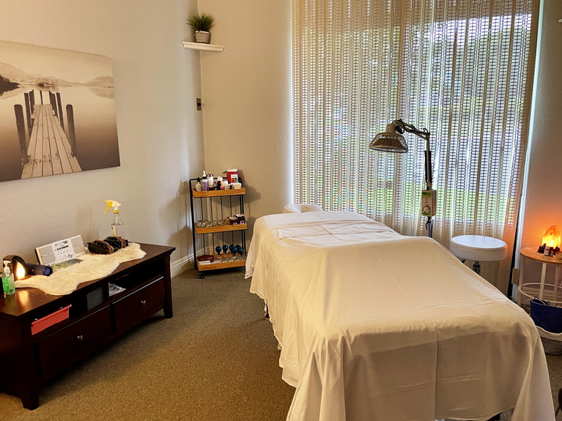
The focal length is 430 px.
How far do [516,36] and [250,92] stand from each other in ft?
6.90

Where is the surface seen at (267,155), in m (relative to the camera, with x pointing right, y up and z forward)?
(-0.12, 0.50, 3.93)

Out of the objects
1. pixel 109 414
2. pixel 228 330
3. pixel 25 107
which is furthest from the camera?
pixel 228 330

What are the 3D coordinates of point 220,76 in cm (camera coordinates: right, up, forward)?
(-54, 120, 390)

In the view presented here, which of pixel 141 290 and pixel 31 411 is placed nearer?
pixel 31 411

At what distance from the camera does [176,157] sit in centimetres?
370

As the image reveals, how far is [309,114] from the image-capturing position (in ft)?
12.3

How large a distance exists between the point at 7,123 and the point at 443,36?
2935mm

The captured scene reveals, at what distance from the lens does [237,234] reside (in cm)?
416

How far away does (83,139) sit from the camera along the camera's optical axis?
2.78 m

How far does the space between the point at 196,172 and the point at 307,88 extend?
1.25m

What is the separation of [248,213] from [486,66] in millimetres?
2300

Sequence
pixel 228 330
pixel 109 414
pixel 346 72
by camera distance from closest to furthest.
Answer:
1. pixel 109 414
2. pixel 228 330
3. pixel 346 72

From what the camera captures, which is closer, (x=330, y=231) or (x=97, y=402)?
(x=97, y=402)

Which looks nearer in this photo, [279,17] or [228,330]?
[228,330]

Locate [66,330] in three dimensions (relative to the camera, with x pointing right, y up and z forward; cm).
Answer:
(-109, -61, 221)

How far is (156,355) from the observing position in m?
2.53

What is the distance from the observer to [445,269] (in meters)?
1.95

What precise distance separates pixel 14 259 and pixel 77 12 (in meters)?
1.55

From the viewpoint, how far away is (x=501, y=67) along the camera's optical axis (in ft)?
10.3

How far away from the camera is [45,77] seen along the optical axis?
2.50 meters

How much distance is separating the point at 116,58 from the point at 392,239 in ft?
7.37

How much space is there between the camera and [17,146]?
2.38 metres
